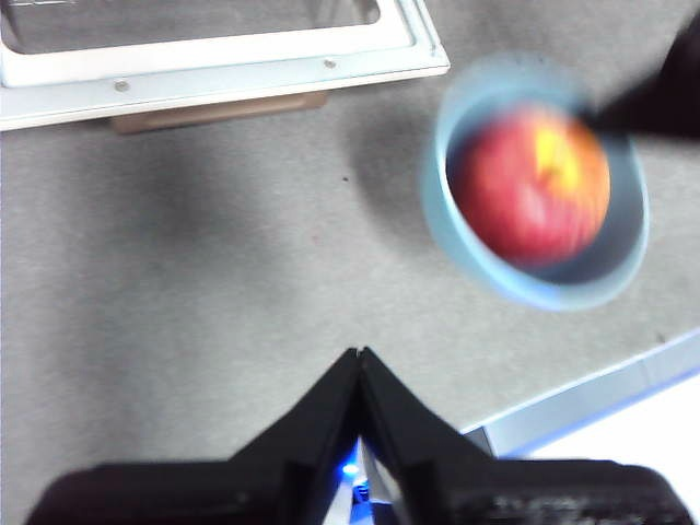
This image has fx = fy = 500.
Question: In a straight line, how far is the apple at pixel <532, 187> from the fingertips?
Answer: approx 7.4 inches

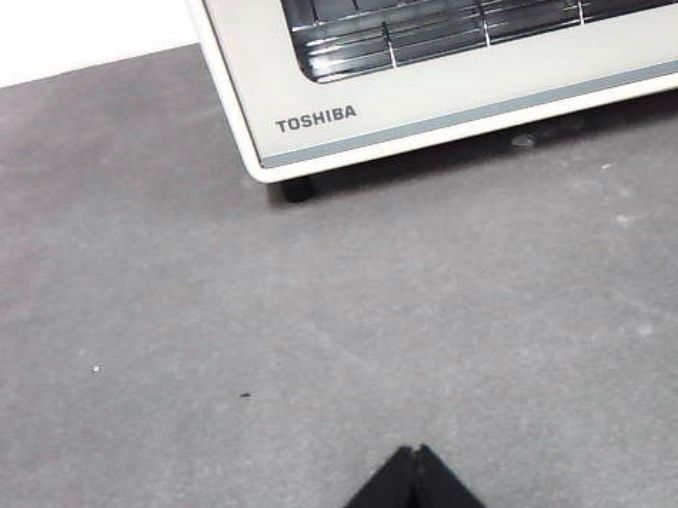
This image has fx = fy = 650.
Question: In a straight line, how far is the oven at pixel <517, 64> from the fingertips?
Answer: approx 11.3 inches

